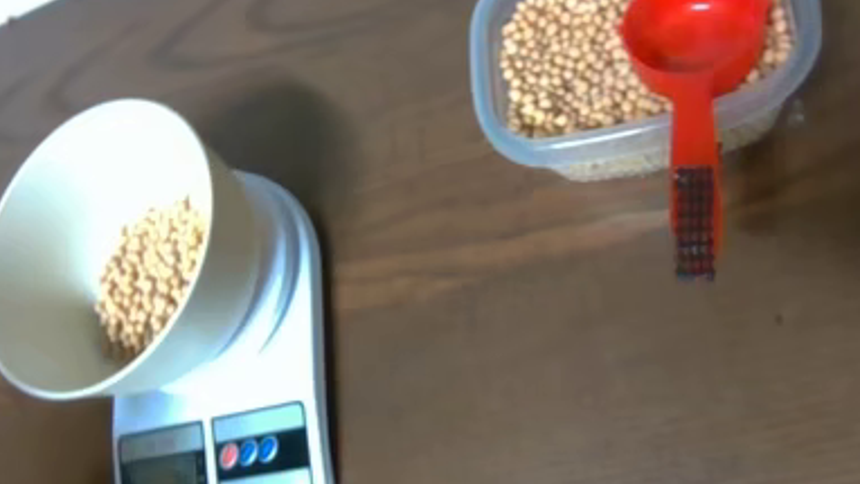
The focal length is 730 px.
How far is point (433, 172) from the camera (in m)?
0.443
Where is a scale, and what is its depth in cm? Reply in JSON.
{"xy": [221, 435], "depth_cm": 43.0}
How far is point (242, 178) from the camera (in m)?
0.441
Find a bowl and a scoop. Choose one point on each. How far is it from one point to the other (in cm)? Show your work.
Bowl: pixel (120, 163), depth ≈ 43.8 cm
Scoop: pixel (696, 16), depth ≈ 34.4 cm
Difference in the image plane ≈ 32.9 cm
Depth difference = 43.8 - 34.4 = 9.4 cm
Straight-line distance = √(difference in the image plane² + depth difference²) = √(32.9² + 9.4²) = 34.2 cm
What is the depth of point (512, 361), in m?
0.398
